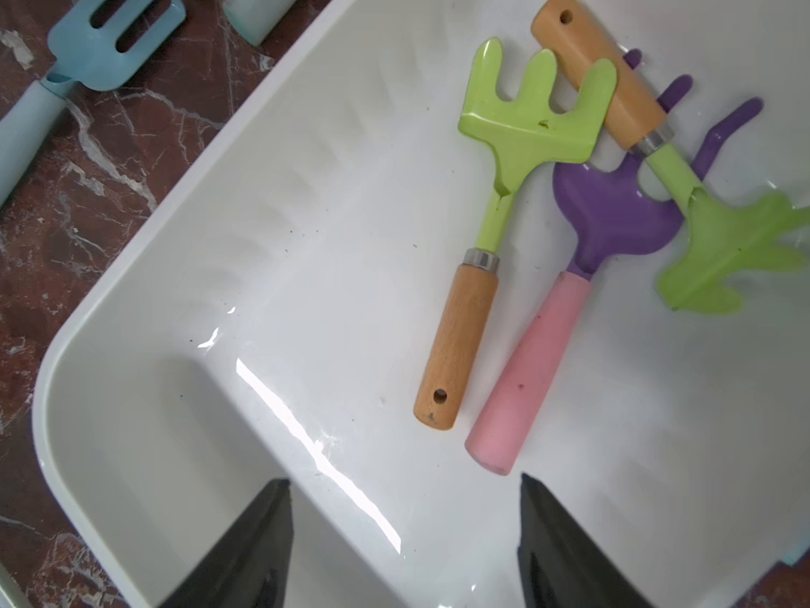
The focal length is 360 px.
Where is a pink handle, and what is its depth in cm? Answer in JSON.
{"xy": [538, 353], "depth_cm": 18.1}
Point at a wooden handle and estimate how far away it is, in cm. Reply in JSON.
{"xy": [457, 339], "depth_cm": 18.3}
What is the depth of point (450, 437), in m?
0.205
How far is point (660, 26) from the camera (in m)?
0.173
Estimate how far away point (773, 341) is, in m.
0.164
